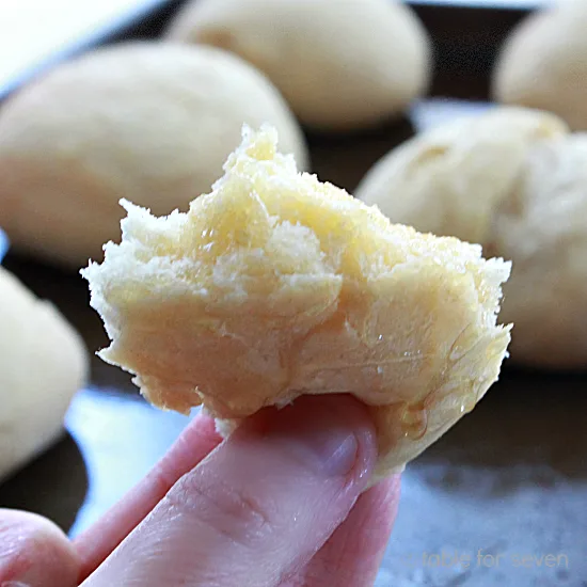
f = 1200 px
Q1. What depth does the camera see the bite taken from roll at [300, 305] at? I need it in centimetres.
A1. 17.4 cm

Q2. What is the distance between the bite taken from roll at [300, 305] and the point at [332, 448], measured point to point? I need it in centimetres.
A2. 2.4 cm

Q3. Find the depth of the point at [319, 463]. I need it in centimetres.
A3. 18.3 cm

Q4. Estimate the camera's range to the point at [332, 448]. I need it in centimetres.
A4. 18.3 cm

